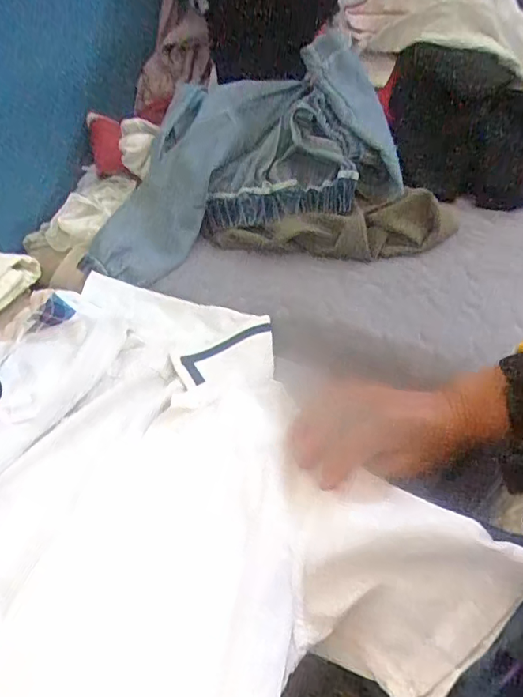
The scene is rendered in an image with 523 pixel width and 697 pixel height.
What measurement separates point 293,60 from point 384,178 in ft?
0.707

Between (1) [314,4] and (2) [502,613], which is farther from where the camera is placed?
(1) [314,4]

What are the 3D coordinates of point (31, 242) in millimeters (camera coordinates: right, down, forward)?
(-327, -151, 751)

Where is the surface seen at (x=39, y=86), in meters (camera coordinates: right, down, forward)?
(-0.313, -0.370, 0.748)

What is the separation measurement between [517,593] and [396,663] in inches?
3.64

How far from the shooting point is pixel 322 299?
58.8 cm

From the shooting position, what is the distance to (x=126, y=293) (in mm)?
596

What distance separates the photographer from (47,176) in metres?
0.794

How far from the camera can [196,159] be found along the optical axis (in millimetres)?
708

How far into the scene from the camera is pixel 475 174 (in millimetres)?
1076

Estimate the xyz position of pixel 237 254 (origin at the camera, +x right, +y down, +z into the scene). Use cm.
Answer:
(-3.0, -11.7, 65.6)

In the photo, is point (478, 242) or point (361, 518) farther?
point (478, 242)

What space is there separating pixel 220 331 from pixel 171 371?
82mm

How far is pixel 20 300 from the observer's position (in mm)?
646

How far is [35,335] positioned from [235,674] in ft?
1.118

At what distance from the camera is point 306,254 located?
640 millimetres

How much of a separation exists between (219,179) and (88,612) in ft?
1.729

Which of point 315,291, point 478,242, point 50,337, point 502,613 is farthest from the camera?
point 478,242

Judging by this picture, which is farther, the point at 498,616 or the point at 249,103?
the point at 249,103

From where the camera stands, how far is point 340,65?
710 mm

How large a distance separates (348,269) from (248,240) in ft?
0.428

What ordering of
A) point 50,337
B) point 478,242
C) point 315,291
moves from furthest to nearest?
point 478,242, point 315,291, point 50,337

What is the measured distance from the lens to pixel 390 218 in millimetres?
640
